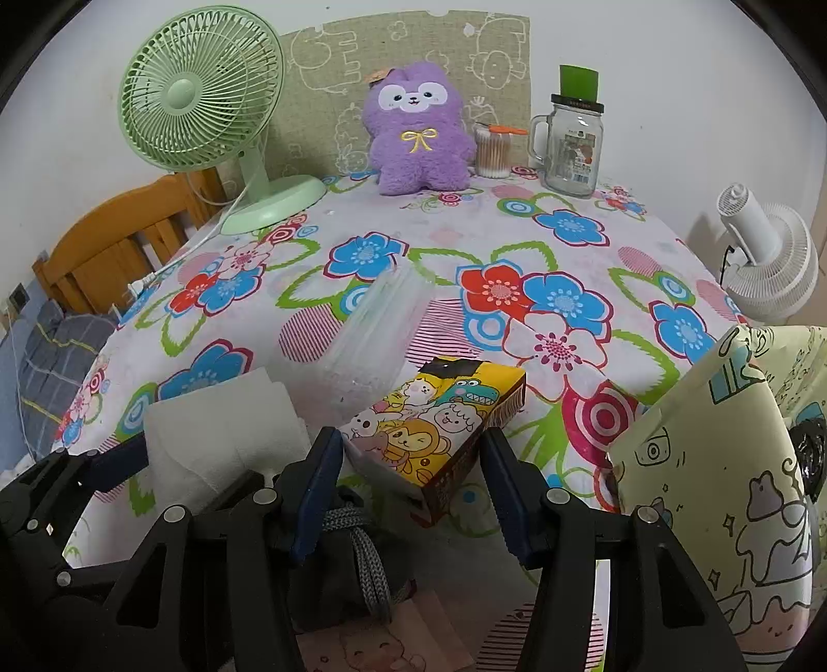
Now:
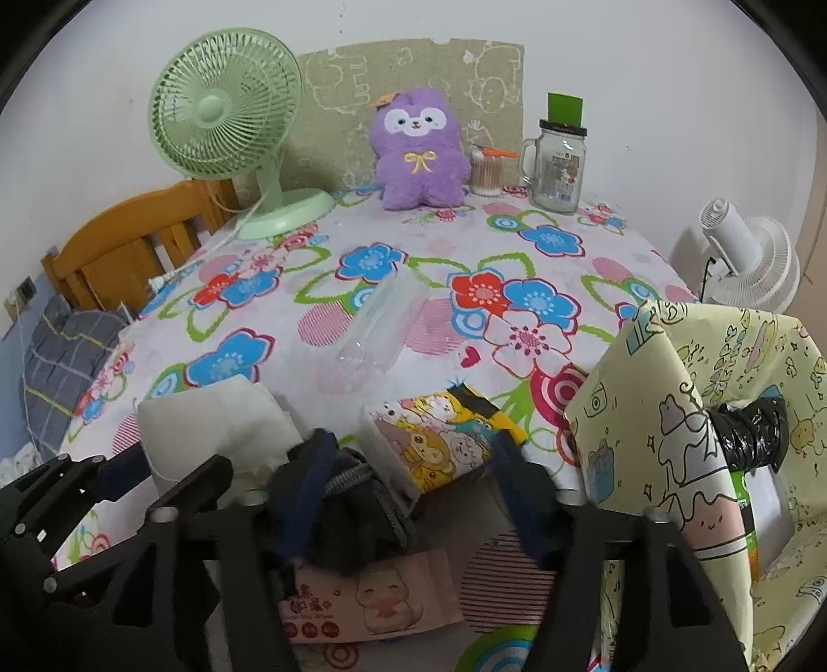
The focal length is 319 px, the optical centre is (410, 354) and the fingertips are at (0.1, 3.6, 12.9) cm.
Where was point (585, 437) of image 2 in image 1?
[633, 487]
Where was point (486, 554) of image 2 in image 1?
[509, 626]
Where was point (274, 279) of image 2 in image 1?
[256, 279]
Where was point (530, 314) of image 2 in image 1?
[556, 317]
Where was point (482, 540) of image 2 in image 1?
[503, 610]
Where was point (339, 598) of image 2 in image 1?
[329, 664]
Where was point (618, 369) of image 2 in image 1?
[693, 416]
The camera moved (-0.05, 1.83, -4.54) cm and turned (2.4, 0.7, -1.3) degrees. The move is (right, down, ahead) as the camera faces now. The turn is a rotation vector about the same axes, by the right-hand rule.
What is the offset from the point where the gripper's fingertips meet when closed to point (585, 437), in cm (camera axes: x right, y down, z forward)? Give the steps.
Same point in image 1: (633, 487)
Lens distortion: too large to triangulate
Depth by eye ≈ 14.5 cm
Right of the camera ≈ 9.1 cm
Down from the camera ≈ 4.4 cm
Offset = (right, down, depth) - fingertips = (9.1, 4.4, 14.5) - (0.1, 3.6, 12.9) = (9.0, 0.8, 1.6) cm
Would closing now pinch that exact spot? no
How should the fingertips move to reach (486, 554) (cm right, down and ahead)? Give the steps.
Same point in image 1: (509, 626)
Lens distortion: too large to triangulate
Depth by eye ≈ 13.2 cm
Right of the camera ≈ 3.7 cm
Down from the camera ≈ 9.9 cm
Offset = (right, down, depth) - fingertips = (3.7, 9.9, 13.2) - (0.1, 3.6, 12.9) = (3.6, 6.3, 0.3) cm
Would closing now pinch that exact spot? no
